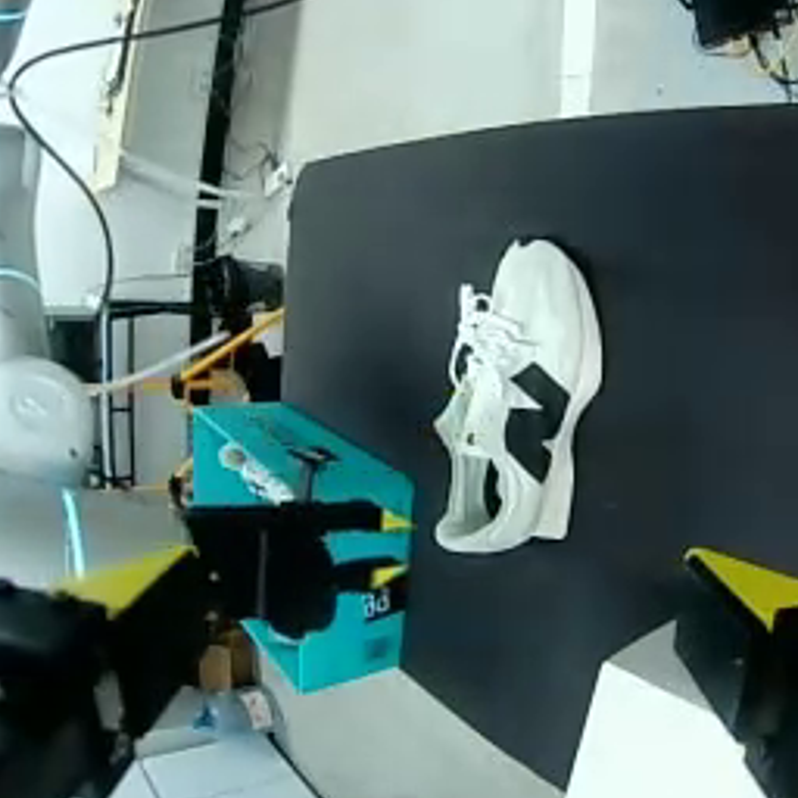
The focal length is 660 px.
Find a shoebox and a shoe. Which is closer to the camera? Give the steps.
Shoebox: at (263, 453), depth ≈ 82.6 cm
Shoe: at (525, 369), depth ≈ 55.7 cm
Depths: 55.7 < 82.6
Closer: shoe
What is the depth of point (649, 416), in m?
0.53
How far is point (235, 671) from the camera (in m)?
3.15
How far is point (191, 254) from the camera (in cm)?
348.0
